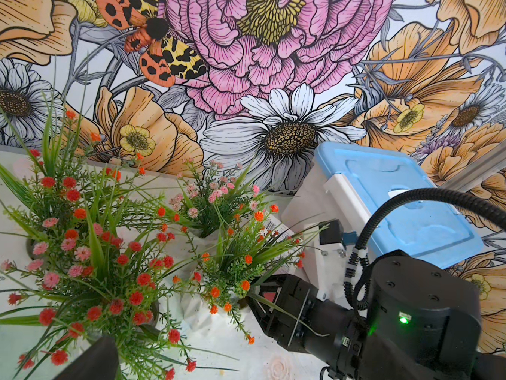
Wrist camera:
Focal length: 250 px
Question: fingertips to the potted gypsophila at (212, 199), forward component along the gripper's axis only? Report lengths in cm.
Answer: approximately 18.1 cm

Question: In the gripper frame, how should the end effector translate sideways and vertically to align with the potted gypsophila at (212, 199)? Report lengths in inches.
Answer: left 1.3 in; down 1.0 in

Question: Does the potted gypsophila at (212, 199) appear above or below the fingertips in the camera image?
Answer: above

